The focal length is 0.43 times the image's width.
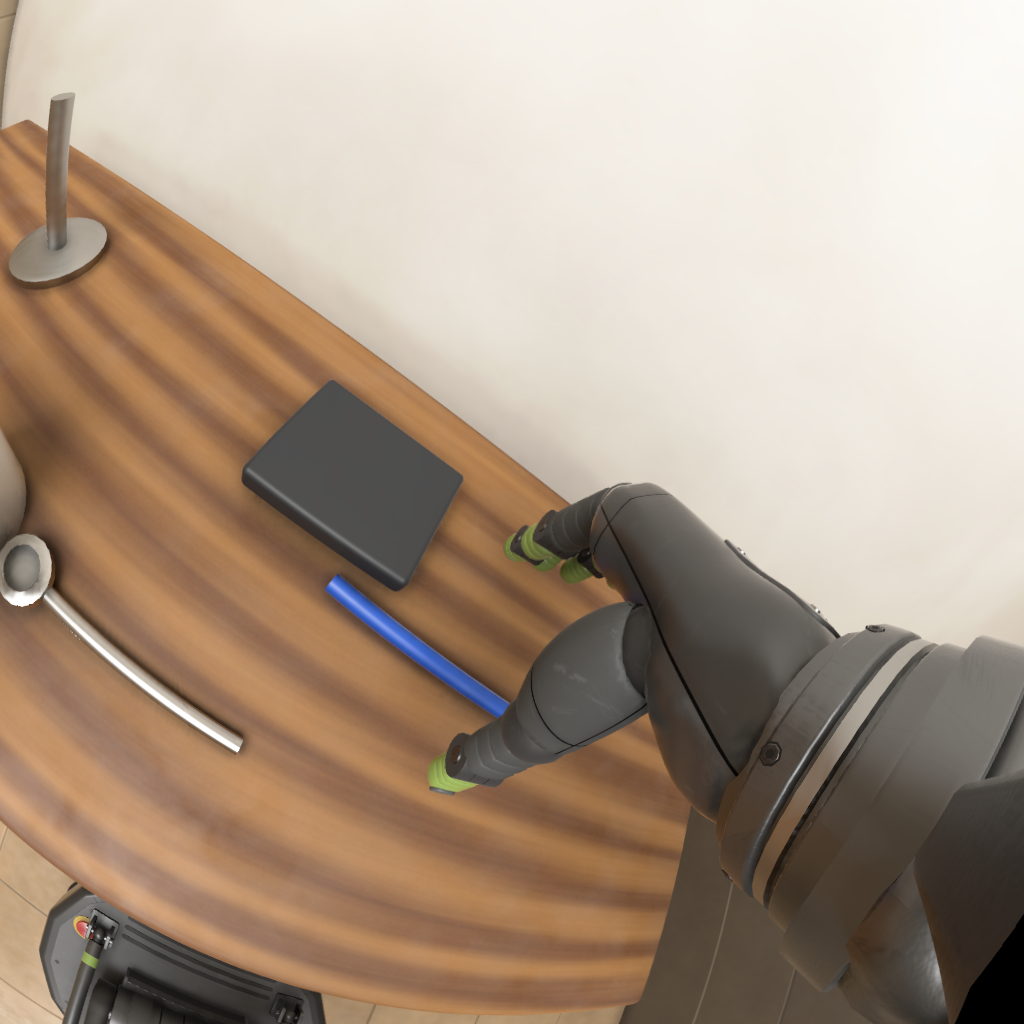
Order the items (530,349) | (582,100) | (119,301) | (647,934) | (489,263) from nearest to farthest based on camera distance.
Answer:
(119,301) → (647,934) → (582,100) → (489,263) → (530,349)

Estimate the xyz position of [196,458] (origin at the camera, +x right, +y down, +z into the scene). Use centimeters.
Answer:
(-18.0, -3.1, 20.8)

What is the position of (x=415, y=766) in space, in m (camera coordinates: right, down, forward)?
(-0.053, 0.139, 0.210)

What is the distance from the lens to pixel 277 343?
0.271m

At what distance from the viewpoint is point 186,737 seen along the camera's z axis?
0.150m

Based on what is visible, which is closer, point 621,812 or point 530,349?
point 621,812

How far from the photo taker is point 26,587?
0.118 m

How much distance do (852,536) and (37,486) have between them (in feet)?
2.601

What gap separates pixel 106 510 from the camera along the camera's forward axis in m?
0.164

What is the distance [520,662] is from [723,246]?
1.242ft

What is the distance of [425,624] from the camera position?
254 mm

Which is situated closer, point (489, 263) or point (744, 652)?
point (744, 652)

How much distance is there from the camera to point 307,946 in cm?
12.6

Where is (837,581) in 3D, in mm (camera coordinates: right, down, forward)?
(494, 105, 542)

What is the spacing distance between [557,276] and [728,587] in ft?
1.263

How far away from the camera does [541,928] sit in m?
0.193

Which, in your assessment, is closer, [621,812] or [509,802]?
[509,802]

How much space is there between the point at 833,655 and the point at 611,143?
1.305ft

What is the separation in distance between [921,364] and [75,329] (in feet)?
2.358

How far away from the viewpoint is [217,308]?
250 millimetres

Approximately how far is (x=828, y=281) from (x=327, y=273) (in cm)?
52.9

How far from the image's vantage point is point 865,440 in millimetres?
383

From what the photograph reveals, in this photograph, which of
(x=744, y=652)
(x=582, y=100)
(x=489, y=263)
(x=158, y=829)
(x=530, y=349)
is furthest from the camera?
(x=530, y=349)
